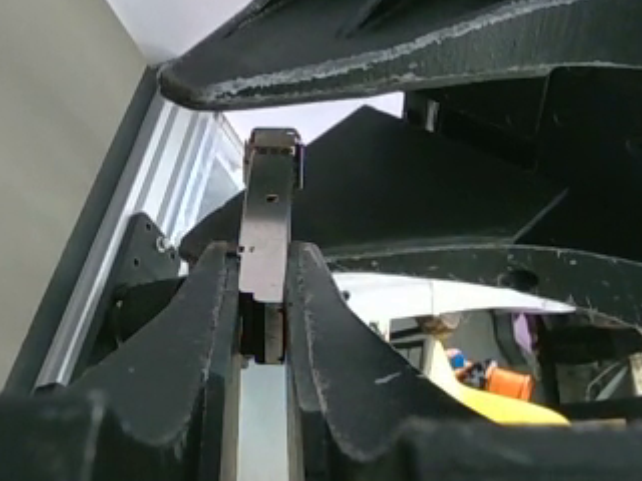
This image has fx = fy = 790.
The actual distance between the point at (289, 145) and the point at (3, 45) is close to 47 centimeters.
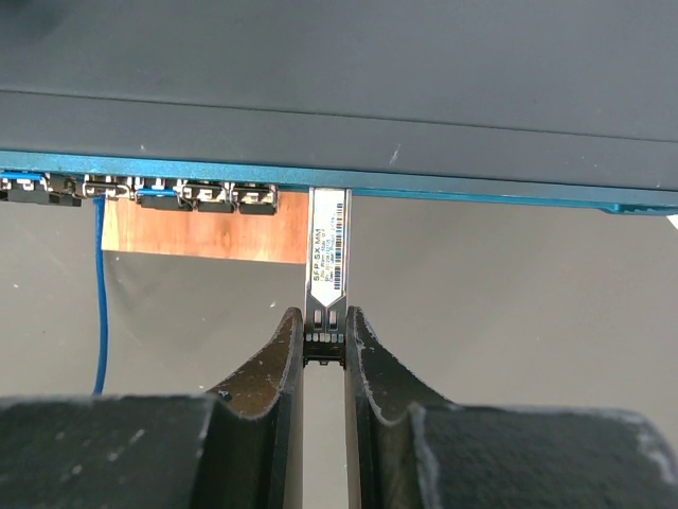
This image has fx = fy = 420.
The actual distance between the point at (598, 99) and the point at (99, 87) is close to 15 centimeters.
